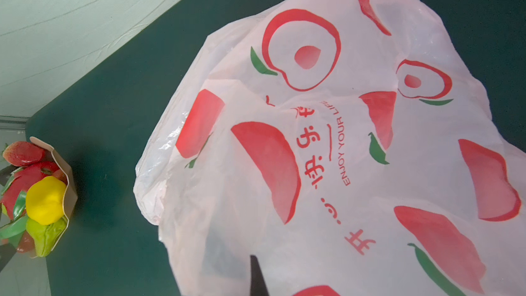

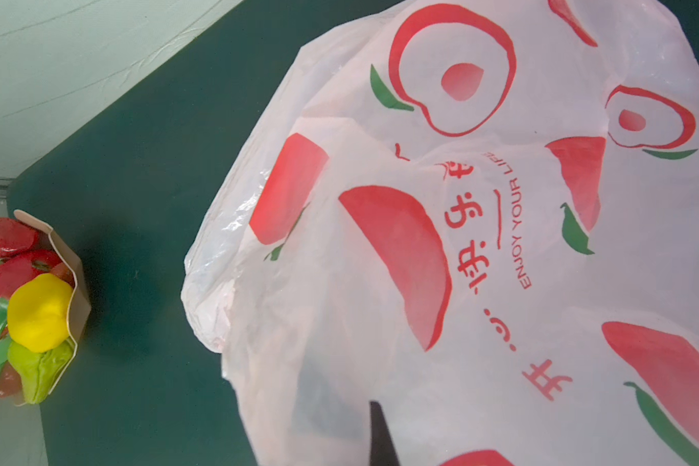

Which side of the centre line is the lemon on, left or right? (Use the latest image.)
left
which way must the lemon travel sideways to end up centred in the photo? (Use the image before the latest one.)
right
